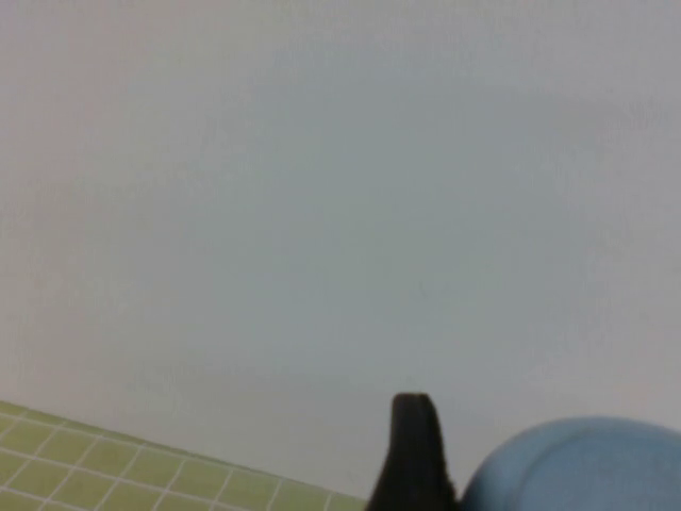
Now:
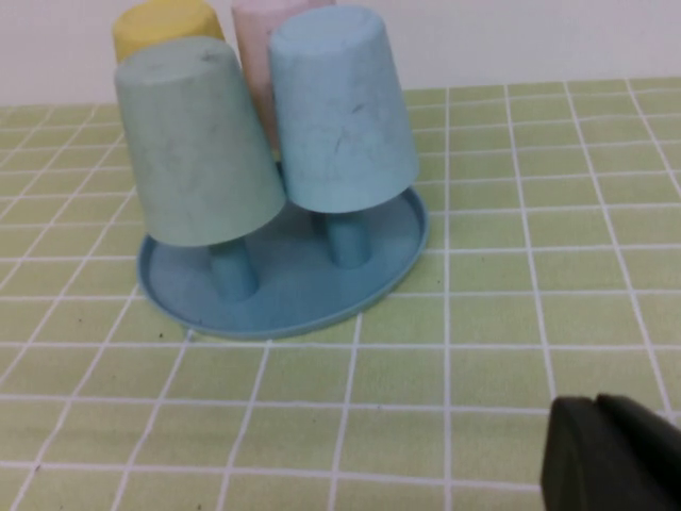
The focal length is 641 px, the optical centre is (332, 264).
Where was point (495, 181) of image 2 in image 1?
out of view
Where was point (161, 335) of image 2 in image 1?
out of view
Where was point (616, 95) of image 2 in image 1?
out of view
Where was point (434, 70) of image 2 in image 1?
out of view
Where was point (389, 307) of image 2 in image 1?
out of view
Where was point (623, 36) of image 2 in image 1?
out of view
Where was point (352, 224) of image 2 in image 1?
out of view
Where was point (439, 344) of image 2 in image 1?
out of view
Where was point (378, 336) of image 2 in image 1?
out of view
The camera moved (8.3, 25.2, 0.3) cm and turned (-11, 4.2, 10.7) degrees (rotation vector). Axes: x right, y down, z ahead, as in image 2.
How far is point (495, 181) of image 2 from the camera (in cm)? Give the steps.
In image 1: out of view, so can't triangulate
Depth ≈ 46.3 cm
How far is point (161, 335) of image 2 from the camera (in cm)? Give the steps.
In image 1: out of view, so can't triangulate
Depth ≈ 39.1 cm
